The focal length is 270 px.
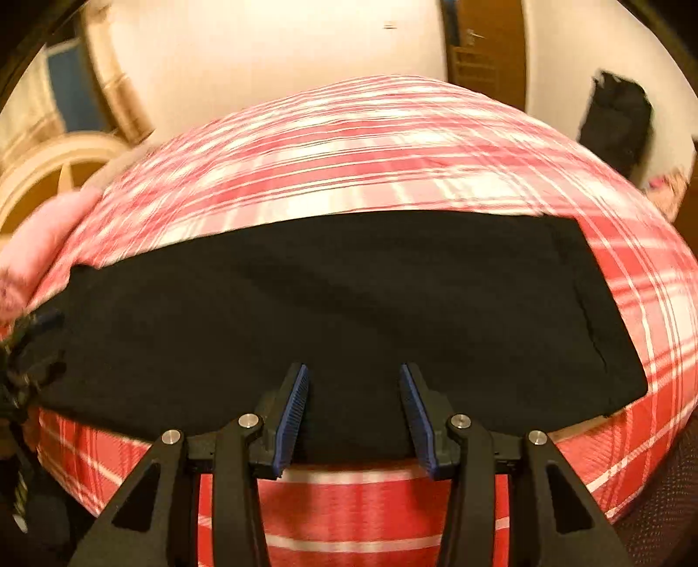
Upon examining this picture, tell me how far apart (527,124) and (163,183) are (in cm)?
75.9

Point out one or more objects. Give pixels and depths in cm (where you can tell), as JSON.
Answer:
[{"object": "pink blanket", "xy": [39, 243]}, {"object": "pants", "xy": [340, 296], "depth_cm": 14.4}]

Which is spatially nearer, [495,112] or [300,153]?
[300,153]

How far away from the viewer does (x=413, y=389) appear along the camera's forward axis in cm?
9.4

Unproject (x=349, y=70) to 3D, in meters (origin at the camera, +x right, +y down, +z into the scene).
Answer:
(-0.019, -1.816, 1.537)

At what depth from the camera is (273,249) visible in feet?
0.558

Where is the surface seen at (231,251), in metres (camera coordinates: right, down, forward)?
(-0.088, -0.036, 0.180)

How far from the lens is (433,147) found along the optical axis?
27.8 cm

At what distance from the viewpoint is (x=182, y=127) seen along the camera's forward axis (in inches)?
62.69

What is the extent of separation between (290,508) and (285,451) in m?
0.056

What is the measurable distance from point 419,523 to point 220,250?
212 mm

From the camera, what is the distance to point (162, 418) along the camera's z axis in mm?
118

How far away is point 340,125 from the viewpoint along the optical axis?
1.279 feet

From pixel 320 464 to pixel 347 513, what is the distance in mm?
27

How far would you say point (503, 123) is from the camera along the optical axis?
341 mm

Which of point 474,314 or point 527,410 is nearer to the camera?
point 527,410

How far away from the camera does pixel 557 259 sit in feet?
0.456

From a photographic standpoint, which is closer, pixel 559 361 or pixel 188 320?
pixel 559 361
